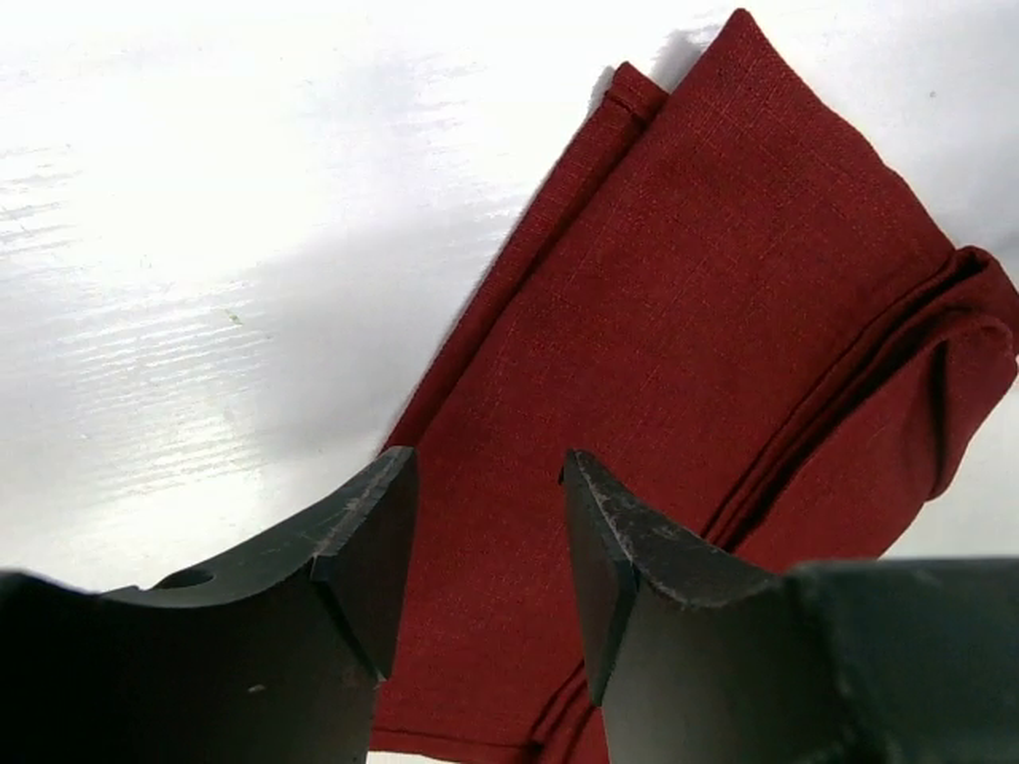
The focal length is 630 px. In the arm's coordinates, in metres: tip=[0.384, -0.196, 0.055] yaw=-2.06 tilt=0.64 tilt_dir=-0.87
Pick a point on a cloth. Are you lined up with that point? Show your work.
Cloth: pixel (723, 306)
Where the gripper would land, going straight down: (459, 408)
Error right in the image ~ 0.085 m
Error up in the image ~ 0.026 m
Image right, in the arm's axes = (cos(yaw), sin(yaw)) = (cos(-2.06), sin(-2.06)) = (-0.470, -0.883)
Image up, in the arm's axes = (-sin(yaw), cos(yaw)) = (0.883, -0.470)
Move = error right * image right + error up * image up = 0.085 * (-0.470, -0.883) + 0.026 * (0.883, -0.470) = (-0.017, -0.087) m
Goal = tip + move = (0.384, -0.196) + (-0.017, -0.087) = (0.367, -0.283) m
Length of the move = sqrt((-0.017)**2 + (-0.087)**2) = 0.089 m
Lined up (within 0.02 m)? 0.089 >= 0.02, so no
